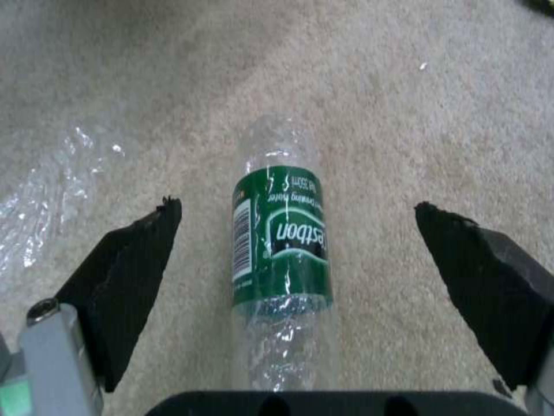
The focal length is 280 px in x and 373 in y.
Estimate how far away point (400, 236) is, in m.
0.219
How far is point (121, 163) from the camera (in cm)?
21.7
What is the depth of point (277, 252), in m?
0.139
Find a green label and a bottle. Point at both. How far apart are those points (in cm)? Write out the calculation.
Green label: pixel (280, 231), depth ≈ 14.1 cm
Bottle: pixel (283, 315), depth ≈ 13.3 cm
Offset across the image ≈ 2.9 cm
Depth offset = 14.1 - 13.3 = 0.8 cm
Distance = √(offset across the image² + depth offset²) = √(2.9² + 0.8²) = 3.0 cm
